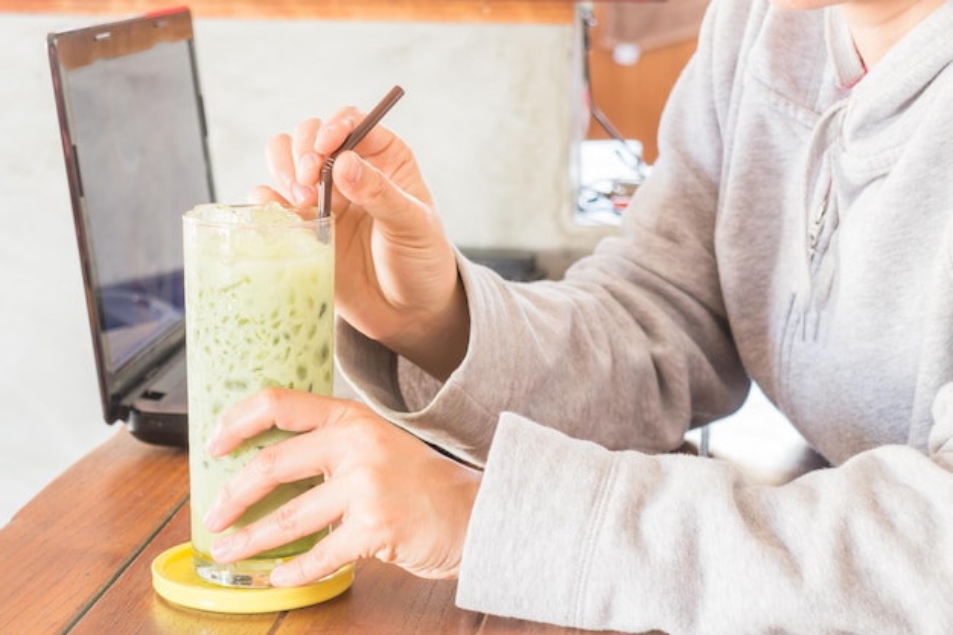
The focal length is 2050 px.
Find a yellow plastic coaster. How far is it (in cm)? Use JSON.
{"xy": [236, 599], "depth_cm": 84.4}
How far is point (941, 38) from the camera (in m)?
0.966
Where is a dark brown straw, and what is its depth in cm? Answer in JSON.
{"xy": [352, 145], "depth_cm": 90.5}
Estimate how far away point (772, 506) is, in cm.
83.9
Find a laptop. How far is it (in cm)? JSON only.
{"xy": [133, 203], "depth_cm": 117.9}
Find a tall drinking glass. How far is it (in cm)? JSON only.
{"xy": [253, 347], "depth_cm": 83.7}
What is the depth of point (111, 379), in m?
1.074
